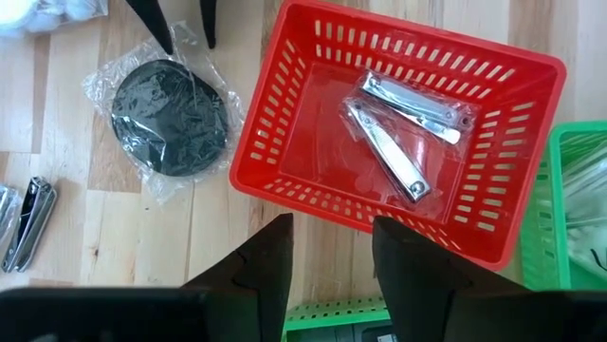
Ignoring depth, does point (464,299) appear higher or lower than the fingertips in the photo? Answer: lower
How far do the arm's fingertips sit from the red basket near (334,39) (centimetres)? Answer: 13.2 centimeters
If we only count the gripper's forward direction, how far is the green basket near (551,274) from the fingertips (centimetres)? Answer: 3.5 centimeters
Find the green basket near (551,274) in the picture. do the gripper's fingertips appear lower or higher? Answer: higher
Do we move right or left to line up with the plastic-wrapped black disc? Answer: left
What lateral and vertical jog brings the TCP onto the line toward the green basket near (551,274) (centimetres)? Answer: right by 11.8 centimeters / down by 4.9 centimeters
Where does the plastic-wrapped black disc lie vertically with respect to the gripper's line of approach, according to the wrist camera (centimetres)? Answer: up by 1.5 centimeters
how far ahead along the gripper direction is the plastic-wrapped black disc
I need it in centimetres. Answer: 13.9 centimeters
